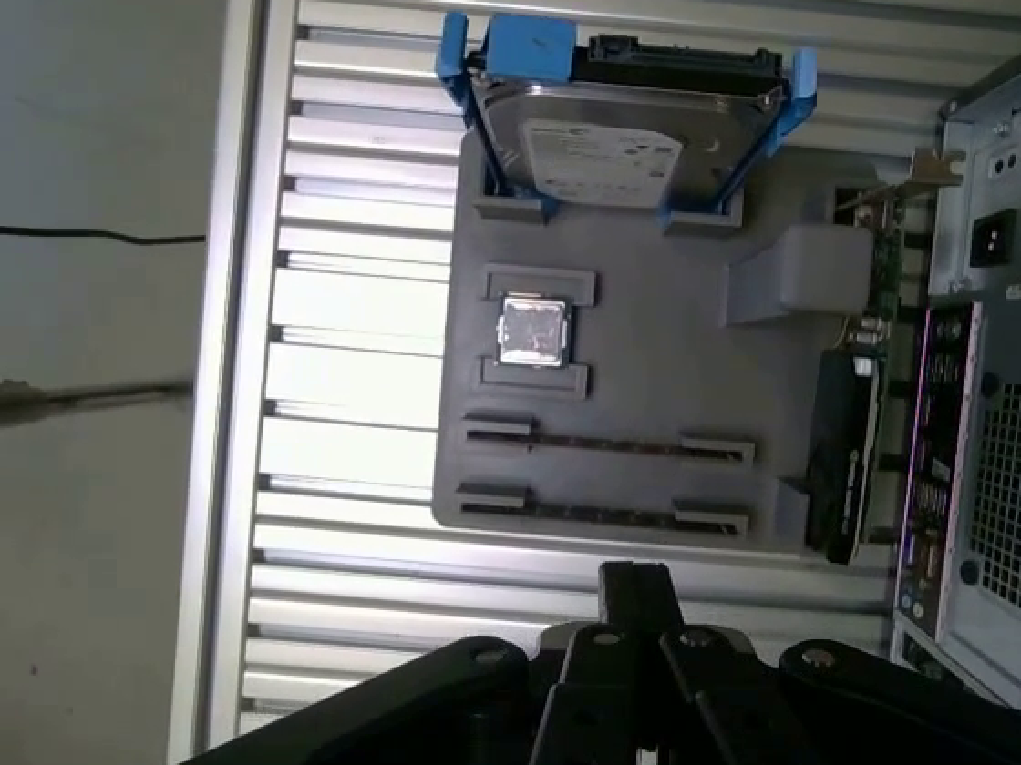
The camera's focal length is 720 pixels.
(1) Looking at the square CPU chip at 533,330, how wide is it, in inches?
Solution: around 1.4 inches
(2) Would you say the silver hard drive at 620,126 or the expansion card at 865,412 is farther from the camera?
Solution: the expansion card
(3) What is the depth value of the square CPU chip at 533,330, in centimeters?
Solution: around 35.8 centimeters
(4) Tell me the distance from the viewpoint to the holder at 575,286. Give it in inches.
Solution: around 14.2 inches
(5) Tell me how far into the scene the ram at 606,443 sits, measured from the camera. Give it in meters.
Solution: around 0.368 meters
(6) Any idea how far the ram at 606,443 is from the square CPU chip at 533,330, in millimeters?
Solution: around 69 millimeters
